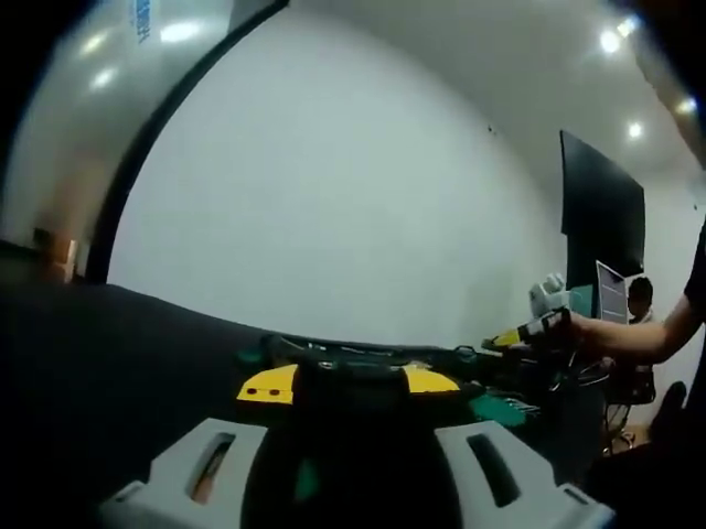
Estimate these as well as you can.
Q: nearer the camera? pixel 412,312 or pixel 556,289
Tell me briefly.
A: Closer: pixel 556,289
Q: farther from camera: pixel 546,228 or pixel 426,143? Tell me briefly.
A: pixel 546,228
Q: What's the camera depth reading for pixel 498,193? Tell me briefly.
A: 49.9 in, roughly.
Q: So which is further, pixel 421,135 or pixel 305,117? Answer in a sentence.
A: The farther one is pixel 421,135.
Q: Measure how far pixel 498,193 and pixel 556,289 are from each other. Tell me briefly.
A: Looks like 46.9 in.
